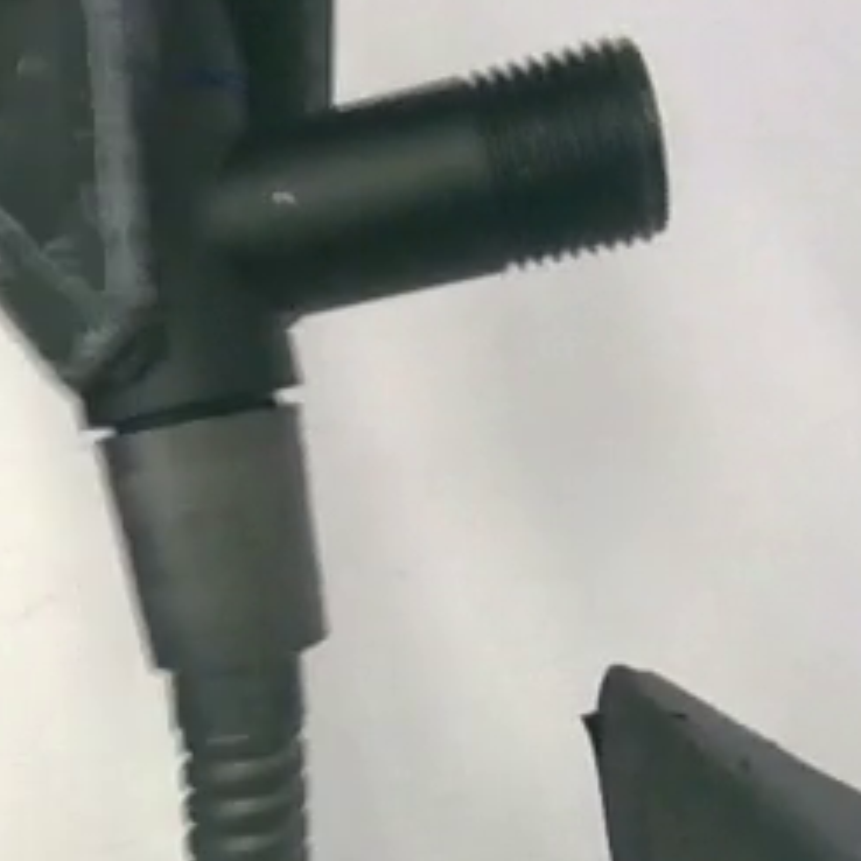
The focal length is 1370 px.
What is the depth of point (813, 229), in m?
0.376
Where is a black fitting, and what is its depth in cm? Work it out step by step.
Position in the image: (523, 162)
Edges: (207, 240), (660, 132)
Size in the image = √((660 - 207)² + (240 - 132)²) = 466 px
Actual size ≈ 4.5 cm
Distance from the camera = focal length × actual size / size in the image = 1370 × 4.5 / 466 = 13.2 cm
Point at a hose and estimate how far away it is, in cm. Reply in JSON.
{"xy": [236, 719], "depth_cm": 14.4}
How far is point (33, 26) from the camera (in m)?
0.121
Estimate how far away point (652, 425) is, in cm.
35.1
